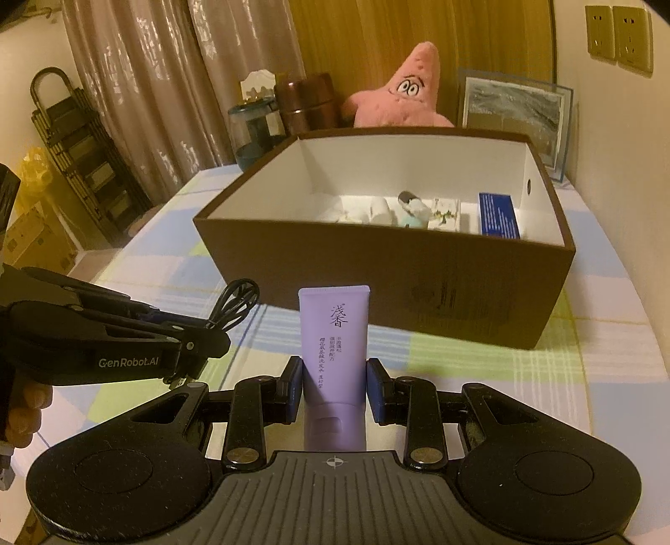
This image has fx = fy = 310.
- camera-to-point at 186,97 distance: 135.9 cm
- camera-to-point at 475,65 distance: 43.4 cm
- camera-to-point at 125,95 distance: 136.4 cm
- camera-to-point at 431,65 distance: 41.4 cm
- camera-to-point at 293,240 distance: 26.0 cm
- camera-to-point at 100,450 distance: 4.7 cm
